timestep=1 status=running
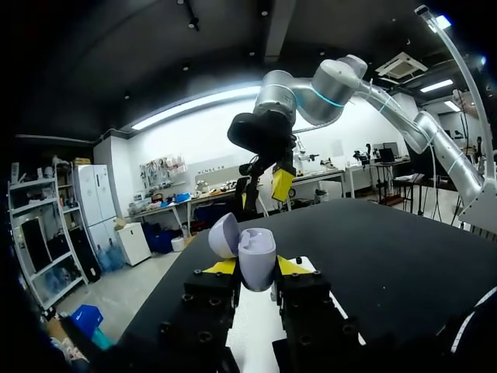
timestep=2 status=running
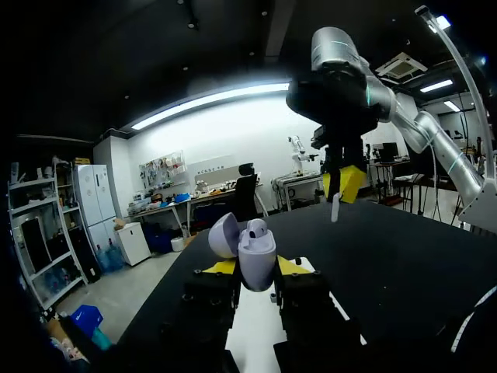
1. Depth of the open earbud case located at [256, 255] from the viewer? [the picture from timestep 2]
About 0.3 ft.
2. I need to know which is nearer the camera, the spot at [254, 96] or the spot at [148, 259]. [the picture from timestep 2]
The nearer one is the spot at [148, 259].
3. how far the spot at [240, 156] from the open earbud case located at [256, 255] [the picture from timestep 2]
approx 10.2 ft
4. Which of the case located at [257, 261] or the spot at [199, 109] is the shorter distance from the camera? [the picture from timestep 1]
The case located at [257, 261], it seems.
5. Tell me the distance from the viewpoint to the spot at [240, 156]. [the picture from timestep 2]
It's roughly 10.1 ft from the lens.
